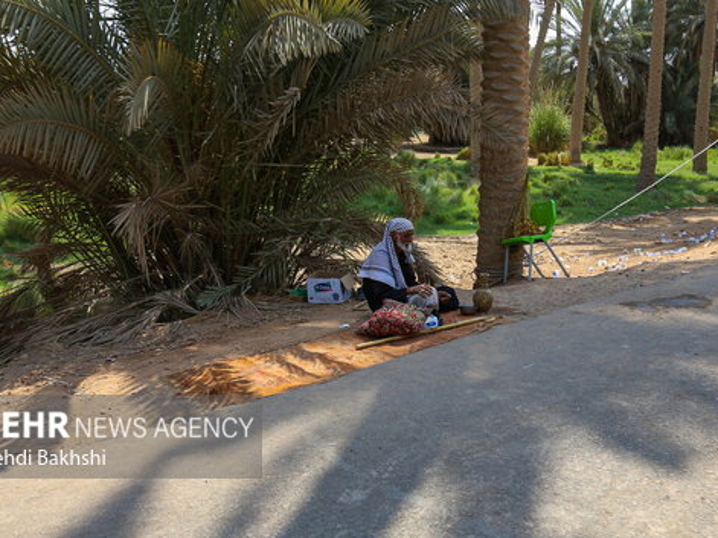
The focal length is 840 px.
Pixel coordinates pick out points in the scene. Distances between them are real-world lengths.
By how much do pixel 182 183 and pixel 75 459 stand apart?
4.04 meters

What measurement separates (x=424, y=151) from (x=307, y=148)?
84.8ft

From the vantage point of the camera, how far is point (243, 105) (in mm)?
8310

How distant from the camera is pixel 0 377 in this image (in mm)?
6445

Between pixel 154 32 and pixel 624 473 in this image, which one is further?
pixel 154 32

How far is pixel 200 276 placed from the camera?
8.52 metres

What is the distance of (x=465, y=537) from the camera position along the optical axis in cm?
323

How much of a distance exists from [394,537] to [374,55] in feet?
20.2

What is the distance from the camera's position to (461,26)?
29.4 ft

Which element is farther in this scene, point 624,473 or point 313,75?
point 313,75

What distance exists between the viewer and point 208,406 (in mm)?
5130

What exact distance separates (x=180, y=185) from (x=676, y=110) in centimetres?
3601

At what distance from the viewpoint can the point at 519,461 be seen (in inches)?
153

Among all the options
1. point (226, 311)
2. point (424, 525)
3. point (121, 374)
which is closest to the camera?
point (424, 525)

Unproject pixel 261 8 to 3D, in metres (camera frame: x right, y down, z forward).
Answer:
(-0.85, -2.29, 7.36)

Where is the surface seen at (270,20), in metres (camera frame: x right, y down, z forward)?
(-0.75, -2.10, 7.09)

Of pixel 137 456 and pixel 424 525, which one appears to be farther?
pixel 137 456

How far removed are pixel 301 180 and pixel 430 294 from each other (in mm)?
2615

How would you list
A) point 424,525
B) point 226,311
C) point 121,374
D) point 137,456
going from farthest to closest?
point 226,311, point 121,374, point 137,456, point 424,525

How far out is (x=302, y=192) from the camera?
9444 mm

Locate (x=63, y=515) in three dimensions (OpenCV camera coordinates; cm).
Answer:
(-126, 106, 367)

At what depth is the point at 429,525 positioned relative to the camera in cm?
334

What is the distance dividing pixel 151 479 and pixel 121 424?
1.07 metres
